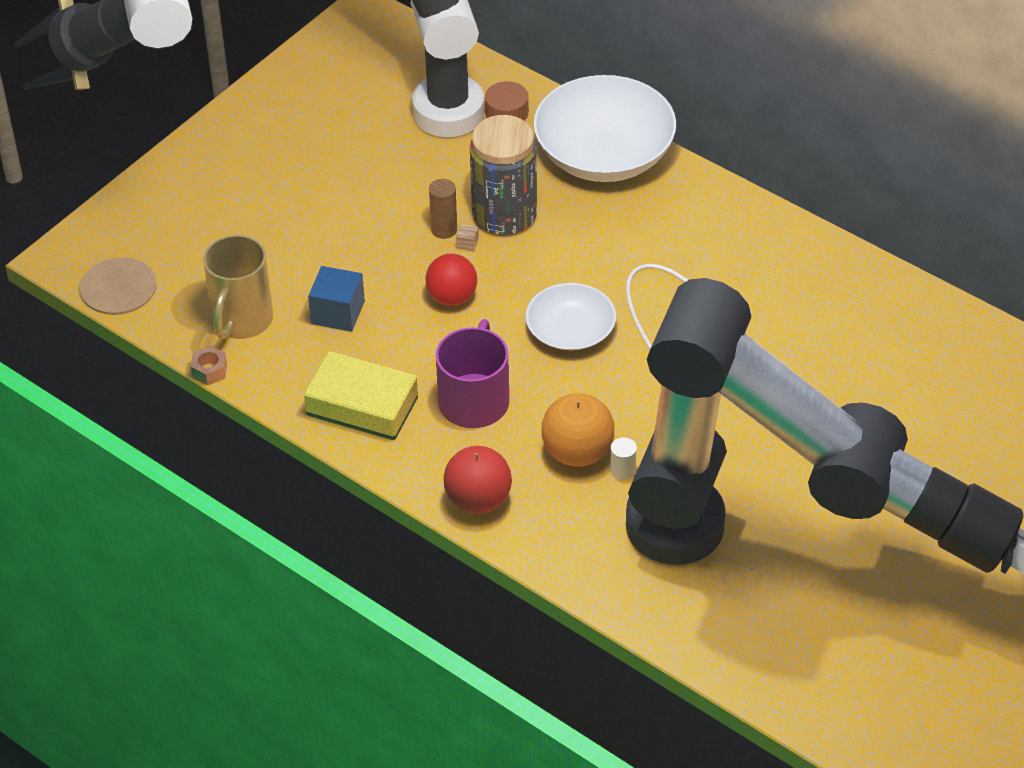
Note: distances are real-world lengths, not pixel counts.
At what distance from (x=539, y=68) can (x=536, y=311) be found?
65.4cm

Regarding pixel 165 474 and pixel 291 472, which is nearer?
pixel 165 474

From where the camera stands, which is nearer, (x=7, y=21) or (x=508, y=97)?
(x=508, y=97)

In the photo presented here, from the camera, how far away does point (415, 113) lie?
328.0 centimetres

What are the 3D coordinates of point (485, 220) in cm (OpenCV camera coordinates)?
(-3.2, -19.9, 314.7)

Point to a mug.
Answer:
[238,287]

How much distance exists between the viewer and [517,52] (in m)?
3.618

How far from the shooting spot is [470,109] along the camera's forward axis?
3262 millimetres

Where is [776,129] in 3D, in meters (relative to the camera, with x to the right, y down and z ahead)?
(0.345, -0.332, 3.368)

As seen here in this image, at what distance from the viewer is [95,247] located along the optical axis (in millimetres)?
3160

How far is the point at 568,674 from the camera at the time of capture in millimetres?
3582

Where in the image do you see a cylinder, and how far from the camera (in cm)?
(443, 208), 312.2 cm

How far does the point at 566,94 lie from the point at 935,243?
510 mm

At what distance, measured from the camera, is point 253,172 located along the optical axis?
10.639ft

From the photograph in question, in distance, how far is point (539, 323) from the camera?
10.021ft

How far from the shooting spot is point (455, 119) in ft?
10.677

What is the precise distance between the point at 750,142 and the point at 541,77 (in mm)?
295
